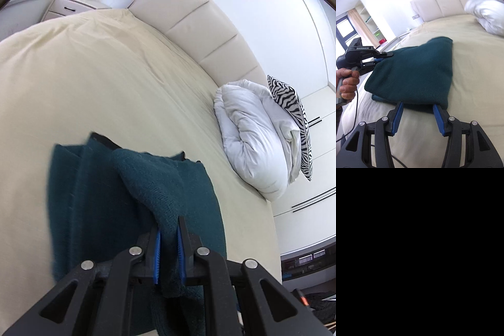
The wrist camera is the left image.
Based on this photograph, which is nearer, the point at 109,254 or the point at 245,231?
the point at 109,254

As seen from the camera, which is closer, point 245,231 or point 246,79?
point 245,231

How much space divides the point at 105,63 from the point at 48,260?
0.388m

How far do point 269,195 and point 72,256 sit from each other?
954 millimetres

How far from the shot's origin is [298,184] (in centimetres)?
143.7

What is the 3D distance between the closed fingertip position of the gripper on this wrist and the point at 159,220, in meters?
0.017

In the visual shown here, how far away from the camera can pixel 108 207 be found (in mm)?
159

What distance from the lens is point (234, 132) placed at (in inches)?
27.00

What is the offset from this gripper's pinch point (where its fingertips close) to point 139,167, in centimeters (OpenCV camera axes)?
(-2.5, -4.4, 1.6)

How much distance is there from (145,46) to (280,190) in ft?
3.267

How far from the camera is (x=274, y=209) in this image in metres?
1.592

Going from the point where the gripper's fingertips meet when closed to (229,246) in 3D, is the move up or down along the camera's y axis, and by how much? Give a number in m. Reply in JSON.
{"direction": "down", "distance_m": 0.161}

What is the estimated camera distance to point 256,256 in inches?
19.51

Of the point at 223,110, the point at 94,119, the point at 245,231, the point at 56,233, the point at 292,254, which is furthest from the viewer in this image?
the point at 292,254

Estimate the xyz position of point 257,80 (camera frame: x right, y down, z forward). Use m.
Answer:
(1.022, -1.033, 1.413)

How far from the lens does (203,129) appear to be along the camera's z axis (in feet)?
1.821

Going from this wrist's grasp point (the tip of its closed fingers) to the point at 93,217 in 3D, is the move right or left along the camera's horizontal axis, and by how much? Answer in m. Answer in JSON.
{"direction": "left", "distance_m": 0.076}

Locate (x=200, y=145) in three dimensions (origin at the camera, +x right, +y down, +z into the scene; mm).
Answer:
(96, -69, 463)

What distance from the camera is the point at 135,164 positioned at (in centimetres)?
14.6

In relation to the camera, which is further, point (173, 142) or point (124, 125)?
point (173, 142)

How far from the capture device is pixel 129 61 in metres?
0.375

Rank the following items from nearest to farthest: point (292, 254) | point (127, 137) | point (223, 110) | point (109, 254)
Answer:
point (109, 254) → point (127, 137) → point (223, 110) → point (292, 254)

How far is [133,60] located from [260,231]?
879mm

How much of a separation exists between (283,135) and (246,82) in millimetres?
470

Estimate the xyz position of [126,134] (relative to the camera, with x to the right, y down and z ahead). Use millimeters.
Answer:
(-69, -57, 254)

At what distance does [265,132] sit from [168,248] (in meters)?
0.633

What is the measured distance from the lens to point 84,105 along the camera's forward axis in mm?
209
